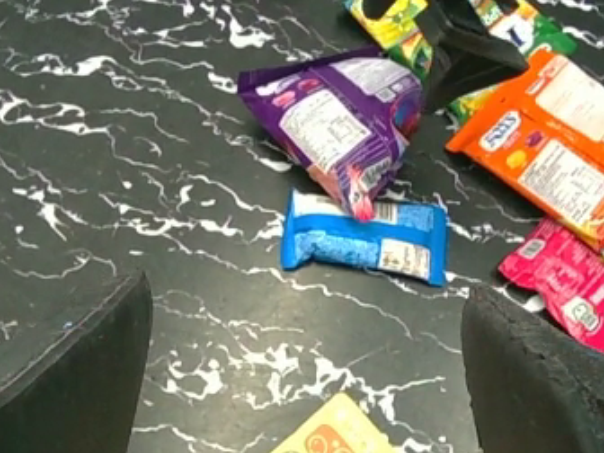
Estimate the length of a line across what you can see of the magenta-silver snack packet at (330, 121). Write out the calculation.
Physical span ≈ 11.5 cm
Opposite edges: (293, 159), (391, 61)
Span in the image = √((391 − 293)² + (159 − 61)²) = 139 px
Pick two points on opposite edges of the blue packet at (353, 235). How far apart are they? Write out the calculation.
Physical span ≈ 12.6 cm
Opposite edges: (285, 228), (444, 246)
Span in the image = √((444 − 285)² + (246 − 228)²) = 160 px
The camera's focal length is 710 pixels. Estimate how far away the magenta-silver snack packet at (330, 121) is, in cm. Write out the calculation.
Distance from the camera = focal length × physical span / span in the image = 710 × 11.5 / 139 = 58.7 cm
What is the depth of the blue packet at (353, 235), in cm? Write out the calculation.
Distance from the camera = focal length × physical span / span in the image = 710 × 12.6 / 160 = 55.9 cm
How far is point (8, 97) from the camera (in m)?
0.599
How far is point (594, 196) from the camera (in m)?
0.557
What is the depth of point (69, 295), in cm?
53.5
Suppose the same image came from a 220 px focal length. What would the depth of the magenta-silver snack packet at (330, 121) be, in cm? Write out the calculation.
Distance from the camera = focal length × physical span / span in the image = 220 × 11.5 / 139 = 18.2 cm
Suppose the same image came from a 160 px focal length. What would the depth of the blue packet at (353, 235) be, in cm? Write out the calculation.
Distance from the camera = focal length × physical span / span in the image = 160 × 12.6 / 160 = 12.6 cm
